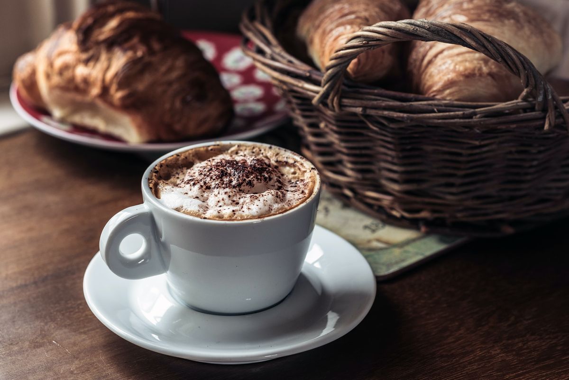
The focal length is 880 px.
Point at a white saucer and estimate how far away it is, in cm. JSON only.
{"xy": [242, 335], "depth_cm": 43.3}
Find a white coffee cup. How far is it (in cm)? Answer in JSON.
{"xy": [212, 250], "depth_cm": 42.3}
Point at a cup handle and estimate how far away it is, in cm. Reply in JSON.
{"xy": [138, 258], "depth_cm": 44.4}
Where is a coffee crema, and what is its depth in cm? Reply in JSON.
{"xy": [233, 180], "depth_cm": 44.4}
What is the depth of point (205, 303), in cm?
44.5
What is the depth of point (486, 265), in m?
0.525
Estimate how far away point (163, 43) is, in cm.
65.8
